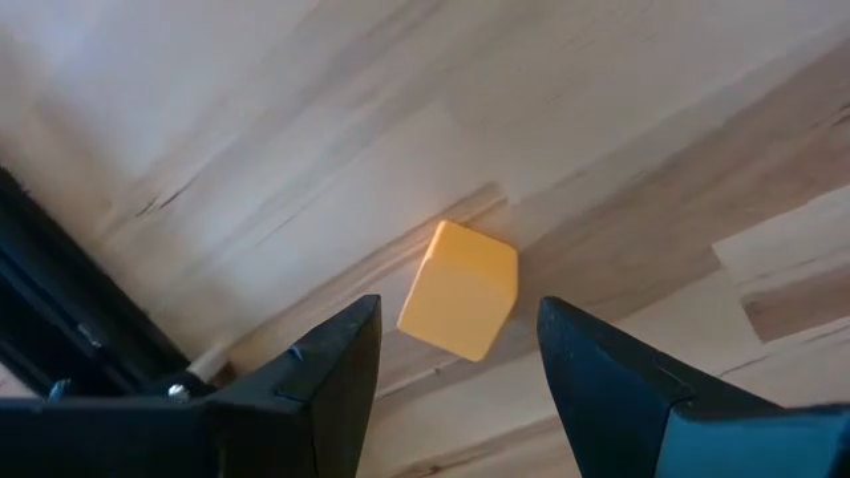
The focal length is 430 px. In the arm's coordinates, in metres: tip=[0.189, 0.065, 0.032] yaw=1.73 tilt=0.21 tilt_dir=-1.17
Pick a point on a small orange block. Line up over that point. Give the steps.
Small orange block: at (461, 298)
Where the gripper would land: (473, 290)
Gap right in the picture ~ -0.004 m
Gap up in the picture ~ -0.003 m
Picture right, in the arm's axes = (cos(yaw), sin(yaw)) = (cos(1.73), sin(1.73)) = (-0.159, 0.987)
Picture up, in the arm's axes = (-sin(yaw), cos(yaw)) = (-0.987, -0.159)
Move = gap right * picture right + gap up * picture up = -0.004 * (-0.159, 0.987) + (-0.003) * (-0.987, -0.159) = (0.004, -0.003) m
Goal = tip + move = (0.189, 0.065) + (0.004, -0.003) = (0.193, 0.062) m
Length of the move = sqrt(0.004**2 + (-0.003)**2) = 0.005 m
Lined up to begin with (within 0.02 m)? 0.005 < 0.02, so yes
